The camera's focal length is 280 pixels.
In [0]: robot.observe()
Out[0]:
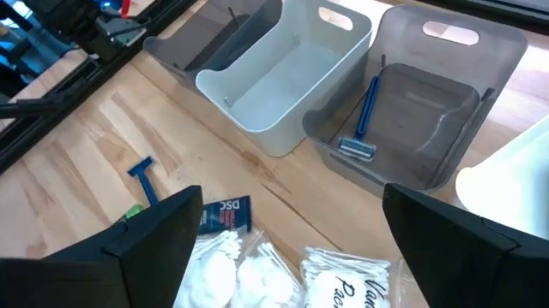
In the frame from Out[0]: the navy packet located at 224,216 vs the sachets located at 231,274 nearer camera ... sachets
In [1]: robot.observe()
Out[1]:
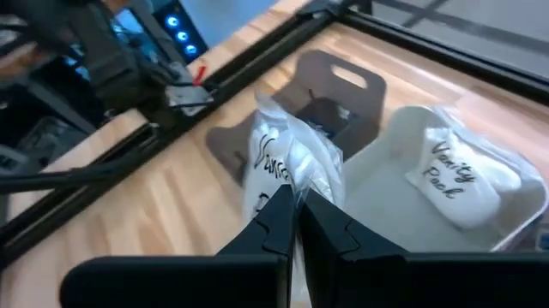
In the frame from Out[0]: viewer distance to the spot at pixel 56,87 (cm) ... 54
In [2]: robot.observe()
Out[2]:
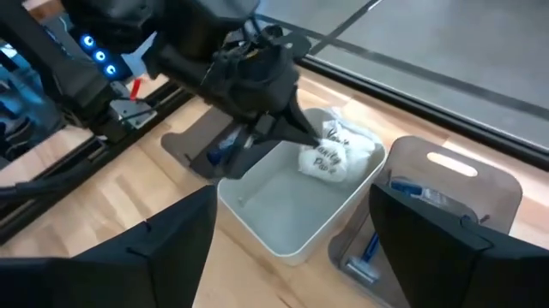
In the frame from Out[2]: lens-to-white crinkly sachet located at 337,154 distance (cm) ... 38
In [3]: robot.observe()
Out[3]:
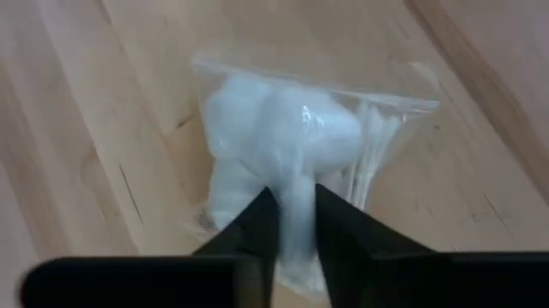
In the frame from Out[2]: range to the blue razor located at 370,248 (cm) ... 35
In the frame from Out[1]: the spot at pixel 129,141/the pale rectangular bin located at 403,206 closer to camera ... pale rectangular bin located at 403,206
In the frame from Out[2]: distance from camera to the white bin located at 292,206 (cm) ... 41
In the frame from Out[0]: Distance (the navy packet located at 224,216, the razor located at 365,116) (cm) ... 21
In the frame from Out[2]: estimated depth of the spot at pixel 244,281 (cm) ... 36
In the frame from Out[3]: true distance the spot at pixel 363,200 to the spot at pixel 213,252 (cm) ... 7
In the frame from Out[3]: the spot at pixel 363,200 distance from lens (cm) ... 12
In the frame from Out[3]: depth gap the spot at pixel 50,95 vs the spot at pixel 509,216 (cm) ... 8
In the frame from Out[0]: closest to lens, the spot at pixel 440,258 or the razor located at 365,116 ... spot at pixel 440,258
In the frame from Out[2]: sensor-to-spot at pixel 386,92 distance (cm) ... 50
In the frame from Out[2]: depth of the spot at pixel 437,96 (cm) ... 163
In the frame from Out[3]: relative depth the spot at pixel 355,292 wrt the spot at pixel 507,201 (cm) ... -3
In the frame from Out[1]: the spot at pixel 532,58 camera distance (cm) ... 136
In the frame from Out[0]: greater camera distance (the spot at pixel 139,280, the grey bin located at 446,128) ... grey bin located at 446,128
